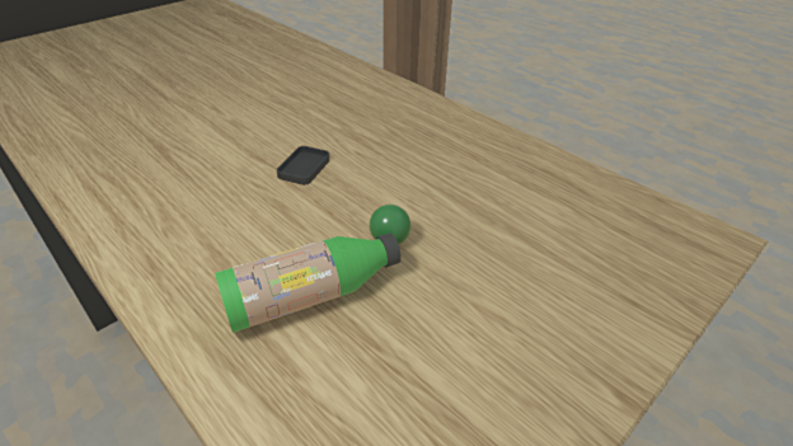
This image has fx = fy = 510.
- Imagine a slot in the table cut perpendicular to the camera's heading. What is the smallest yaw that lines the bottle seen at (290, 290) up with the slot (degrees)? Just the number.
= 26
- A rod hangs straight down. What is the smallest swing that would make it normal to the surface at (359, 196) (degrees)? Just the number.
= 0
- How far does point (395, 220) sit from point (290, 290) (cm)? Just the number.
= 12.9
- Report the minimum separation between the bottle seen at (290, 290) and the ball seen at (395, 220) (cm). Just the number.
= 0.5
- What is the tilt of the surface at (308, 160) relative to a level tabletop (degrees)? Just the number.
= 1
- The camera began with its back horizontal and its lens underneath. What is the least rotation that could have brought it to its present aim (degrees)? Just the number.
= 50
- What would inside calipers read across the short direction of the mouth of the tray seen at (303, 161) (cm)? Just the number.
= 4.1
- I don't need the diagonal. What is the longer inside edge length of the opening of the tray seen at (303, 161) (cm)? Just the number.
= 6.1
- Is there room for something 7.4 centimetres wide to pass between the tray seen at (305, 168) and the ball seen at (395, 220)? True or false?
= true
